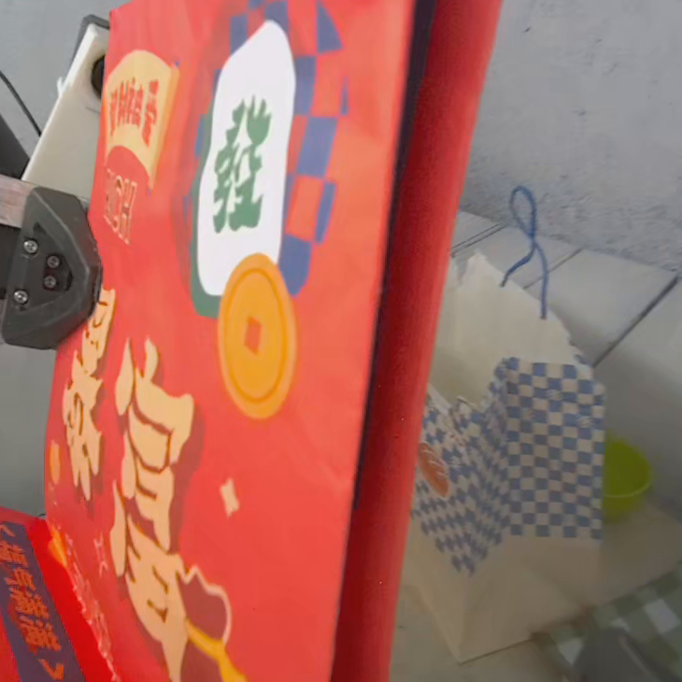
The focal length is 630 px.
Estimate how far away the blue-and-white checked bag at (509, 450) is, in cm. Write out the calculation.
Actual span ≈ 16.1 cm
Opposite edges: (507, 536), (512, 358)
Span in pixels = √((512 - 507)² + (536 - 358)²) = 178 px
Depth = focal length × actual span / span in pixels = 630 × 16.1 / 178 = 57.0 cm
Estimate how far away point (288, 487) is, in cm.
9.1
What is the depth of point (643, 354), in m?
0.728
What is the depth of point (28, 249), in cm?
27.2
